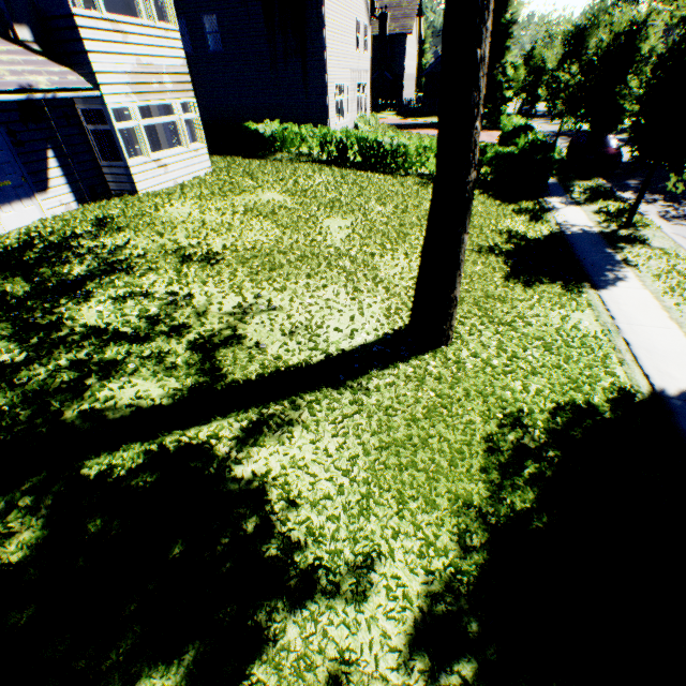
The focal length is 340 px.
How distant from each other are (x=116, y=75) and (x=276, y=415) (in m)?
11.7

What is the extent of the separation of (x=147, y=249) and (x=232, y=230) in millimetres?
2236

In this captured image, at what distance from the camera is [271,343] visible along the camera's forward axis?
5.91m

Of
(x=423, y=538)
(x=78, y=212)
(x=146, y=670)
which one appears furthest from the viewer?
(x=78, y=212)

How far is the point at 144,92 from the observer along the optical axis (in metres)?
10.9

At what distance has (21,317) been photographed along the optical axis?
586 centimetres

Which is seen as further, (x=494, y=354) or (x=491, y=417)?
(x=494, y=354)

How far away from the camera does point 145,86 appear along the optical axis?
35.9 ft

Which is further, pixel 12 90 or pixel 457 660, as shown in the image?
pixel 12 90

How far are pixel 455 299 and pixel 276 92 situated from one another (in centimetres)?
2052

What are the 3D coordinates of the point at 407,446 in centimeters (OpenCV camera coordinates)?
(86, 136, 452)

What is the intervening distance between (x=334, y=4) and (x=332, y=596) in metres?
25.4

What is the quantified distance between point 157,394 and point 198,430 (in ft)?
3.16

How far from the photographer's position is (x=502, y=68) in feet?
107

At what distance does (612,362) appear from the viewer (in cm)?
629

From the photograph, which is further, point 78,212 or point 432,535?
point 78,212

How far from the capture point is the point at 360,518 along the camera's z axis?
3842 mm

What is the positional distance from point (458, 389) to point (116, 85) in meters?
12.7

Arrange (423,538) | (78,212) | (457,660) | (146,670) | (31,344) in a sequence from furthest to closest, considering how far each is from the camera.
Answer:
(78,212), (31,344), (423,538), (457,660), (146,670)

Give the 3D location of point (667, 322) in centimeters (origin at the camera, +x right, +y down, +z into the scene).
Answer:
(689, -44, 729)

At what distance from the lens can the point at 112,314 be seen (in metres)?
6.21

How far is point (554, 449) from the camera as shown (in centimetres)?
473

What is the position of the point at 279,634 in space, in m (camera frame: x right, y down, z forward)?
(-0.55, 2.49, 2.94)
